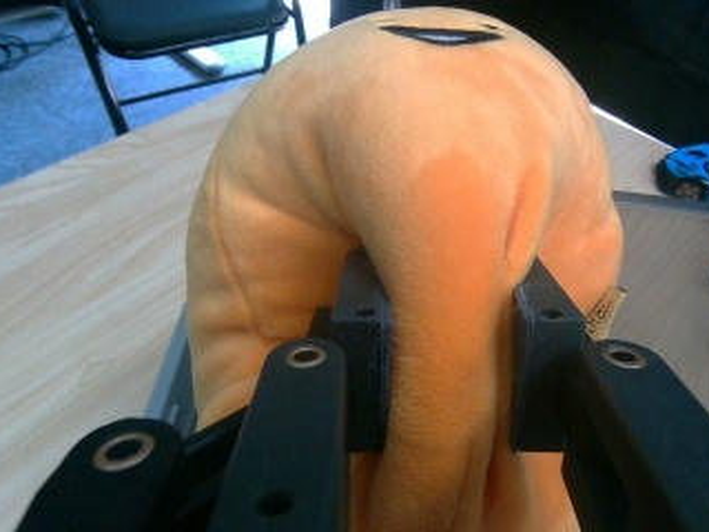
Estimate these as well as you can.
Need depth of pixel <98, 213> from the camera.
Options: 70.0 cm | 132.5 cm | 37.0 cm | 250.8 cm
37.0 cm

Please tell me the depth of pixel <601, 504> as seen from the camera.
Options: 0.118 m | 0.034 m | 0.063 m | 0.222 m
0.063 m

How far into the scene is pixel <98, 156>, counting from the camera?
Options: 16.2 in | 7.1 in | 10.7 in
16.2 in

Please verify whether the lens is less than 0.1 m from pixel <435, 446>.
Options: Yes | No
Yes

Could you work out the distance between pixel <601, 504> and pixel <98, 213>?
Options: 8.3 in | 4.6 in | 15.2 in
15.2 in

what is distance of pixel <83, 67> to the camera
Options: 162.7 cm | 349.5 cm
162.7 cm

